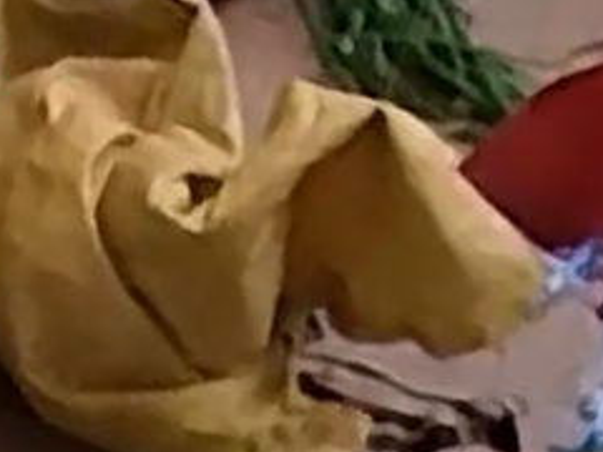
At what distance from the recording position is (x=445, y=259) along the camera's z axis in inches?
42.52

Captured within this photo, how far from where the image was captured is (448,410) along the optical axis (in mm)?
1258

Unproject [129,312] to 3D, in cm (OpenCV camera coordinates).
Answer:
(-9.3, 4.7, 108.8)

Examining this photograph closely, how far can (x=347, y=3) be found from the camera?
1.586 meters

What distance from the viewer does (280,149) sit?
41.76 inches

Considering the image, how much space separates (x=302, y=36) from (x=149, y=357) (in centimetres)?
56.8

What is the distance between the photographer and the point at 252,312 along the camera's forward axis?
107.9cm

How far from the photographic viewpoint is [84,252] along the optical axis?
1105 millimetres

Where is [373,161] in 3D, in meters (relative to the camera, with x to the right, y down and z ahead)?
(0.036, -0.033, 1.050)

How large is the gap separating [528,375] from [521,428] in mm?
38

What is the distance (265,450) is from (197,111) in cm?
20.5

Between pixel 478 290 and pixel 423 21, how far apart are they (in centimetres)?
45.5

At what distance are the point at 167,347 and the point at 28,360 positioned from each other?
0.086 m

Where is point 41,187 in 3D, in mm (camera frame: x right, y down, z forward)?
(-148, -23, 1138)

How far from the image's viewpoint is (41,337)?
3.660 ft

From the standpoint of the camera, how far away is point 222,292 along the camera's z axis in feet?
3.498

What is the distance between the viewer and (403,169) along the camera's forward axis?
1.045m
